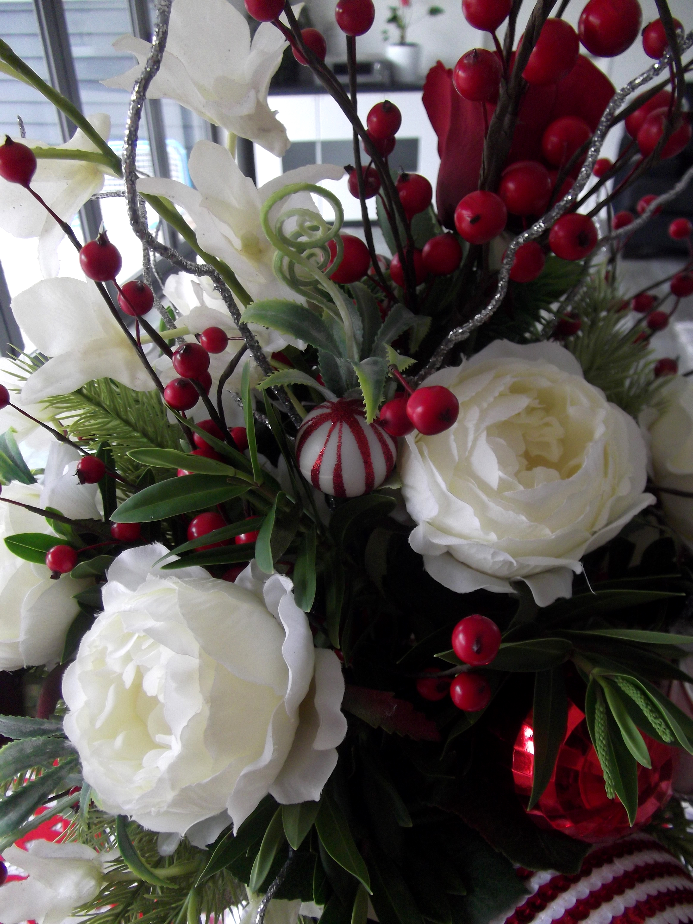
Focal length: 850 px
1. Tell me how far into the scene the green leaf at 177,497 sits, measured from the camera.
0.297 m.
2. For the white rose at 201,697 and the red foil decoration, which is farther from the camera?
The red foil decoration.
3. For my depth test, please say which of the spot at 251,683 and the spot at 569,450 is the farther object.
The spot at 569,450.
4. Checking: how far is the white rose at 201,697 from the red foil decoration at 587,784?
0.159 m.
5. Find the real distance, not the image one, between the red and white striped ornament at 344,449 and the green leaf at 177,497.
0.061 m.
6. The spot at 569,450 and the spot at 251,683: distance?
0.158 m.
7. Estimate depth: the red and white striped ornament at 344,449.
0.301 m.
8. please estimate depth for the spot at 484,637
0.283 m.
